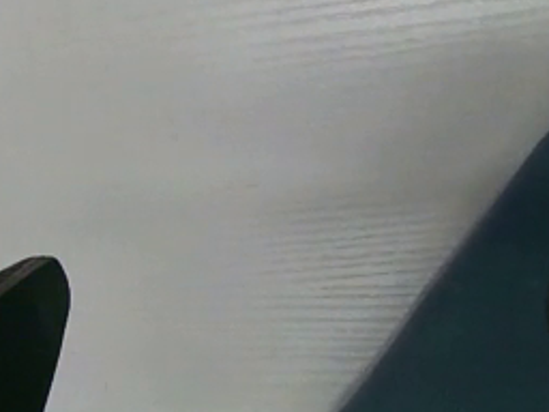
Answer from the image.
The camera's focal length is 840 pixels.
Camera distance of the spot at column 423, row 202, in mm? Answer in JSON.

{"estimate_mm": 248}

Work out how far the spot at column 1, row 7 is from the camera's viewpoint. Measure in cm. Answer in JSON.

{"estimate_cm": 27}

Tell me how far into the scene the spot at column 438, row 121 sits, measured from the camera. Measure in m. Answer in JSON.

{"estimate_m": 0.24}

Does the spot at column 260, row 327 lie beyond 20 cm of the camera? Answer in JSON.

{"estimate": true}

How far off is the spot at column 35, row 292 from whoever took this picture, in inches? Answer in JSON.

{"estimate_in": 6}

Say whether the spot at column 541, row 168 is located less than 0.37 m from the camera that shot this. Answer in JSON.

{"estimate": true}

